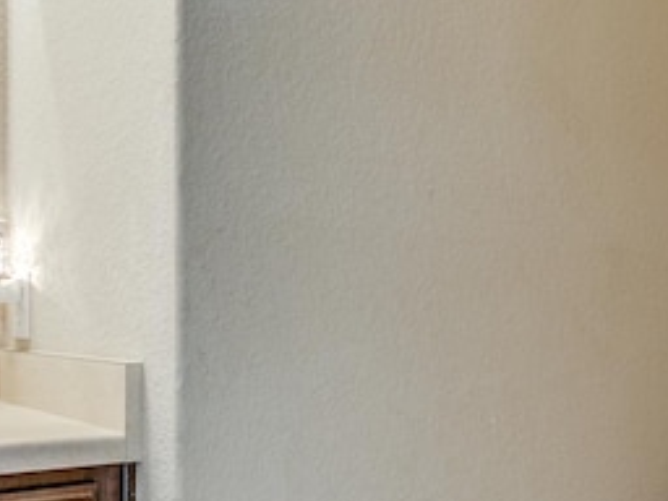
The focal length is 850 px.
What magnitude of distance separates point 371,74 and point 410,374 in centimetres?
45

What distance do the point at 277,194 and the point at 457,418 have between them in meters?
0.49

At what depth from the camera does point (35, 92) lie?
1.42 meters

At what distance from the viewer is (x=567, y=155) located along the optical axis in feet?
5.28

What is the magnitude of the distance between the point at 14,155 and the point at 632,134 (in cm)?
114

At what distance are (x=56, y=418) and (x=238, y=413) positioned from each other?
1.03ft

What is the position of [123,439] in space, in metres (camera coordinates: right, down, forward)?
(-0.28, 0.25, 1.09)

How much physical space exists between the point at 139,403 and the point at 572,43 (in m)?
1.01

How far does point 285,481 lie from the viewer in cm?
117

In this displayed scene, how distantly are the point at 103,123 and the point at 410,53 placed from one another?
1.57 ft

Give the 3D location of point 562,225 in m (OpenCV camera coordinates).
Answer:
(0.37, -0.04, 1.59)

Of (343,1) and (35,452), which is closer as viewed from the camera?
(35,452)

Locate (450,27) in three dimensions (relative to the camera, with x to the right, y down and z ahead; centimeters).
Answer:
(17, -35, 143)

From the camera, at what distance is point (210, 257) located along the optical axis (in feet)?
3.62

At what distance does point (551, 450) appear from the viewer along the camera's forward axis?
1.55 meters

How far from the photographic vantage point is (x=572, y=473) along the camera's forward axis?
1581mm

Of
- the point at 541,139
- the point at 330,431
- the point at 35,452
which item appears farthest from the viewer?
the point at 541,139

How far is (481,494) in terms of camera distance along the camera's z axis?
1.43 meters

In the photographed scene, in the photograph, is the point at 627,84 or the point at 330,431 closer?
the point at 330,431

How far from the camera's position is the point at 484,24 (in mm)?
1480

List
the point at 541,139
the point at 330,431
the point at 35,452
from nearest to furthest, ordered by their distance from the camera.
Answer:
the point at 35,452 → the point at 330,431 → the point at 541,139

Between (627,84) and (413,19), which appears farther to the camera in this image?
(627,84)

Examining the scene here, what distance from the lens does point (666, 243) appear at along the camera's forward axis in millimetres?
1811
